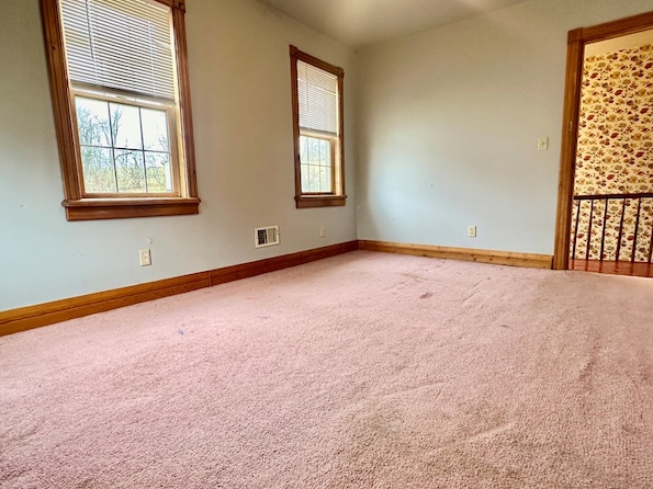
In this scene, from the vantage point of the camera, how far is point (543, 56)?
317cm

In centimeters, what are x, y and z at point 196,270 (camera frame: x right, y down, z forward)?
(-104, 21, 274)

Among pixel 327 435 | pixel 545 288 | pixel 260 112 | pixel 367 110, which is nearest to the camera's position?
pixel 327 435

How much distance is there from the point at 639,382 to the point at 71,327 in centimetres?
275

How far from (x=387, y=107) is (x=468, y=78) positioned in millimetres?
904

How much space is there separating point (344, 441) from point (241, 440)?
310 millimetres

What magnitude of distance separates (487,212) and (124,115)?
3.32m

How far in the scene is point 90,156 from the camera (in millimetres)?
2170

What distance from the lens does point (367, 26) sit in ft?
11.9

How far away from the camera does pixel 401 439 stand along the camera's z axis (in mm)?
1033

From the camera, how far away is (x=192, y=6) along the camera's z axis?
258 centimetres

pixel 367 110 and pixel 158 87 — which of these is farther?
pixel 367 110

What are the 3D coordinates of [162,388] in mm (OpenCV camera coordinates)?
(-638, 564, 1326)

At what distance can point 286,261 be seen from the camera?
11.5 feet

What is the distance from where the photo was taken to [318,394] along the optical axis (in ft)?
4.18

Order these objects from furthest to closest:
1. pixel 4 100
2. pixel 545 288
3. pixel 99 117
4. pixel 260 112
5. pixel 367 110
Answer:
pixel 367 110, pixel 260 112, pixel 545 288, pixel 99 117, pixel 4 100

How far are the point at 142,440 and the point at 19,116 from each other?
190cm

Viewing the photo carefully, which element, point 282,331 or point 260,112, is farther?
point 260,112

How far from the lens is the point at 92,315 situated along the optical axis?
7.12ft

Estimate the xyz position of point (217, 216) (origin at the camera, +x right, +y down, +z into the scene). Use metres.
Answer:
(-0.91, -0.23, 2.86)

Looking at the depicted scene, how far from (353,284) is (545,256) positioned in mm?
1921

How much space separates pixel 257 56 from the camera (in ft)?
10.1

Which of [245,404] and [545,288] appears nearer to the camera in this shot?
[245,404]
